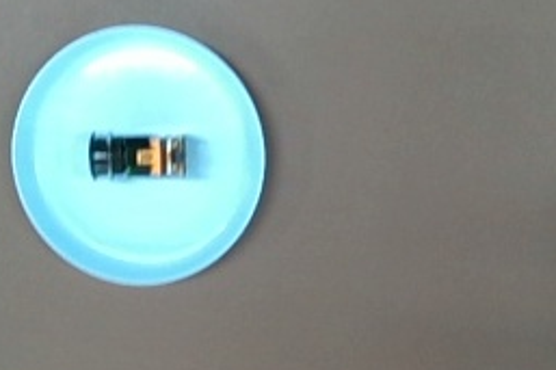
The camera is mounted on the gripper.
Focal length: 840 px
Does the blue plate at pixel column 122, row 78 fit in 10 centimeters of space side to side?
No.
